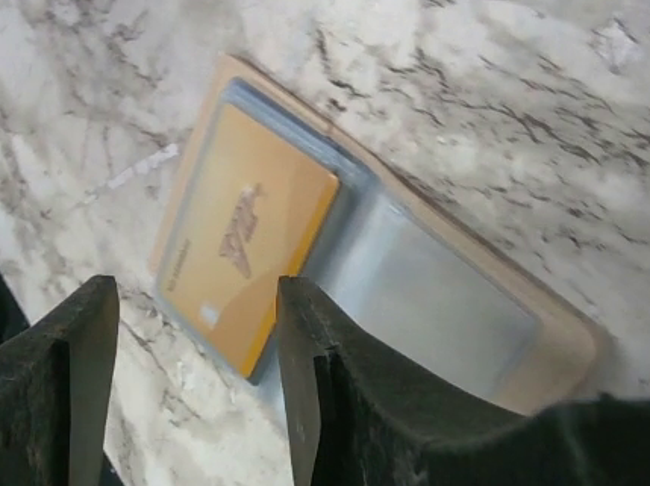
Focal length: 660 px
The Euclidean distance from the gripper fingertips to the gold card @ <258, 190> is 3 inches.
